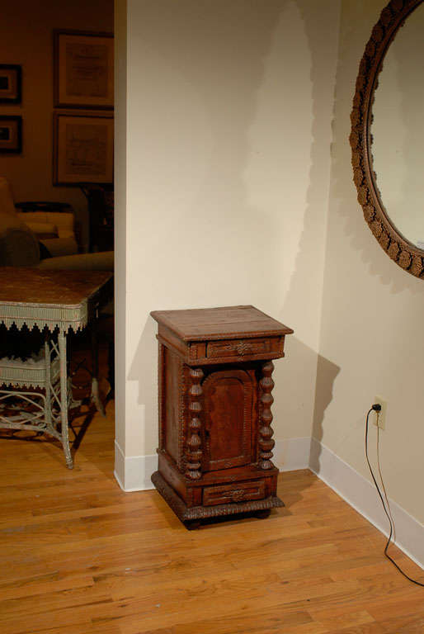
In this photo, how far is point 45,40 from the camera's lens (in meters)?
6.56

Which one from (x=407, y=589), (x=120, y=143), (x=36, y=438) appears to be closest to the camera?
(x=407, y=589)

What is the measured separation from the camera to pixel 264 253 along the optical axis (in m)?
2.76

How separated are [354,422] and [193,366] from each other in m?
0.76

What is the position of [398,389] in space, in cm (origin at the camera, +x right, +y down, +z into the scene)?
(67, 26, 238)

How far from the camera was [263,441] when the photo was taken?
2512mm

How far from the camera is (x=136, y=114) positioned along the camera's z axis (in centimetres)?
246

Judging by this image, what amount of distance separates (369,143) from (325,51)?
1.60 feet

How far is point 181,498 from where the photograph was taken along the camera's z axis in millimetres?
2518

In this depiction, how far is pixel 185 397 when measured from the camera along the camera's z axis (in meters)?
2.42

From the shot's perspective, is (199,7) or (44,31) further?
(44,31)

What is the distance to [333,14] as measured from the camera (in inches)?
103

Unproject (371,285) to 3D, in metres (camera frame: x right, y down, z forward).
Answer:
(0.61, -0.12, 2.52)

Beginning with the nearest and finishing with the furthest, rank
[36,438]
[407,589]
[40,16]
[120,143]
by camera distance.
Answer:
1. [407,589]
2. [120,143]
3. [36,438]
4. [40,16]

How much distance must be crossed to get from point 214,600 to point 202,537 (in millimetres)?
366

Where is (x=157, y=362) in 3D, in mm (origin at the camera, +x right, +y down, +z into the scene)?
(-224, 187, 2709)

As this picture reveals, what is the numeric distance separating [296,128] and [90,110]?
4520 millimetres

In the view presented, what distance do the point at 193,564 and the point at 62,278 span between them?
1.58m

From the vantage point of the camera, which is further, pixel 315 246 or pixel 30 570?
pixel 315 246

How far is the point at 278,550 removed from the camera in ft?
7.78

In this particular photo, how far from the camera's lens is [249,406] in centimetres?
251

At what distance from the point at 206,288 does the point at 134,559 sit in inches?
42.0

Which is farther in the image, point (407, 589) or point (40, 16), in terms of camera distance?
point (40, 16)
